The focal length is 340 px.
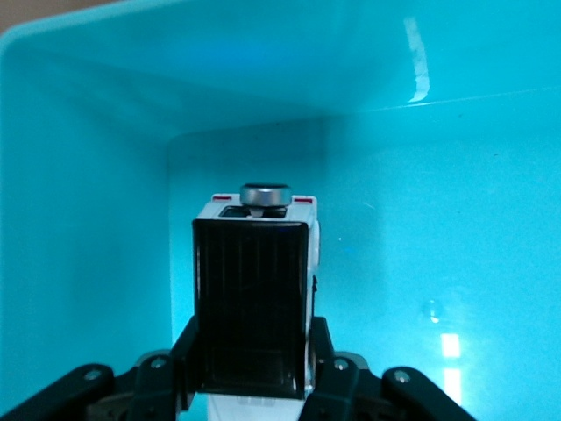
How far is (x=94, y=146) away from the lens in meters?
0.17

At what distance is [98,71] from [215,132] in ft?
0.27

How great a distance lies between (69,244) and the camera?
15.4 centimetres

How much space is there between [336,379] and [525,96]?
186 mm

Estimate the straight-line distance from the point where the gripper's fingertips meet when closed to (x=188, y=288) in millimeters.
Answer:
80

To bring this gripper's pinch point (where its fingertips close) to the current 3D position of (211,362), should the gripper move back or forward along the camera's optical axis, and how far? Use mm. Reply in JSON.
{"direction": "back", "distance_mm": 29}

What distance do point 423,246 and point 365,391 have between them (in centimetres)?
11.0

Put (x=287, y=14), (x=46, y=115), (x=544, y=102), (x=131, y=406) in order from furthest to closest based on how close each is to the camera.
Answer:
(x=544, y=102), (x=46, y=115), (x=287, y=14), (x=131, y=406)

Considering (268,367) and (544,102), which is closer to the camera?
(268,367)

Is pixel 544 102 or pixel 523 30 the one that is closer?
pixel 523 30

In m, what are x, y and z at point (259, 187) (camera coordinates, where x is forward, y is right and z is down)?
(0.141, -0.009, -0.010)

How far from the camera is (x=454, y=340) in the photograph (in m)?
0.19

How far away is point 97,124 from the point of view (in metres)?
0.17

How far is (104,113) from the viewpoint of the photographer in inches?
6.94

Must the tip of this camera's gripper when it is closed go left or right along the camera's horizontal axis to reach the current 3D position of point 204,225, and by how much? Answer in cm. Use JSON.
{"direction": "left", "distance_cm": 1.9}

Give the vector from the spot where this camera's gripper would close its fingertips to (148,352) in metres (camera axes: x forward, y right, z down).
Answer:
(0.042, -0.071, 0.026)

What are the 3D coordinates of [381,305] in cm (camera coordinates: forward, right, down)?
(19.8, 5.8, 5.5)

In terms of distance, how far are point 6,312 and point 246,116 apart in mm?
150

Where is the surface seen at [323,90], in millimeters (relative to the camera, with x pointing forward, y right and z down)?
(182, 22, -65)

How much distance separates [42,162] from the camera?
0.14 metres

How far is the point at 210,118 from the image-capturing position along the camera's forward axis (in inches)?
8.22

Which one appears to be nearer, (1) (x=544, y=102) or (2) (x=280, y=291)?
(2) (x=280, y=291)

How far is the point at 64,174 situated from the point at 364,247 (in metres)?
0.16

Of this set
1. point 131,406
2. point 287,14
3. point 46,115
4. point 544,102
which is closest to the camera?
point 131,406

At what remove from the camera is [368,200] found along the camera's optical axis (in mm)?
203

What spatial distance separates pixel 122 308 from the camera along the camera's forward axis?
18.4 cm

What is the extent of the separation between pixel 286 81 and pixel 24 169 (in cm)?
12.1
